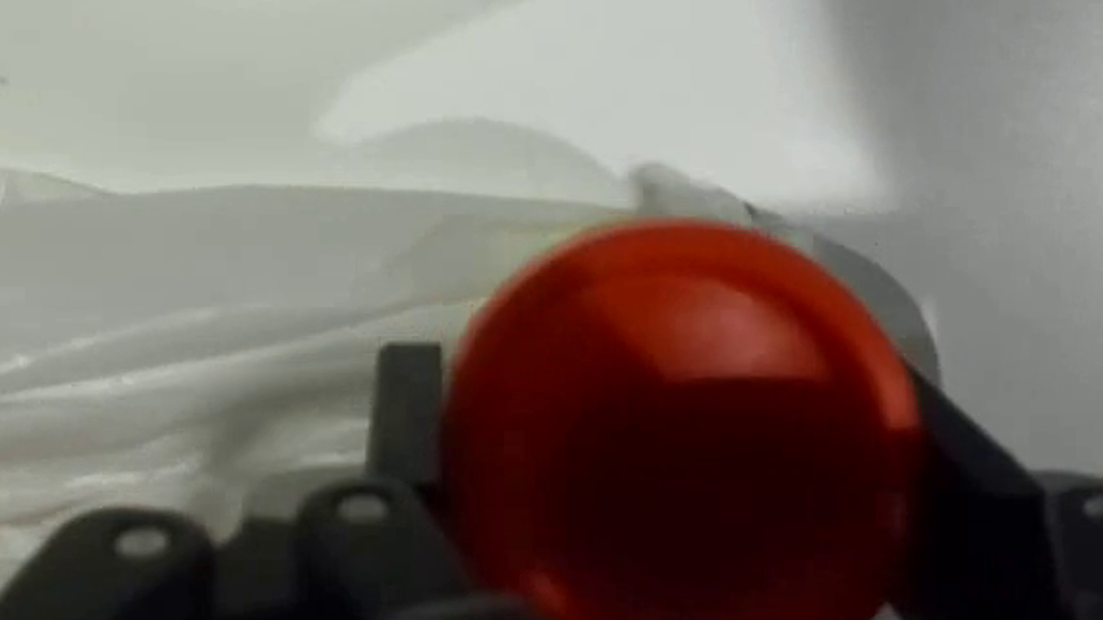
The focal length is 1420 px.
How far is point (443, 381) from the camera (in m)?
0.157
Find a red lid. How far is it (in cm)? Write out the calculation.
Location: (684, 420)
Edge pixels: (500, 293), (872, 613)
Size in pixels = √((872 − 500)² + (613 − 293)²) = 491 px
Real size ≈ 5.1 cm
Depth = focal length × real size / size in pixels = 1420 × 5.1 / 491 = 14.7 cm
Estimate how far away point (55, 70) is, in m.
0.213
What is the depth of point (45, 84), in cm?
21.4
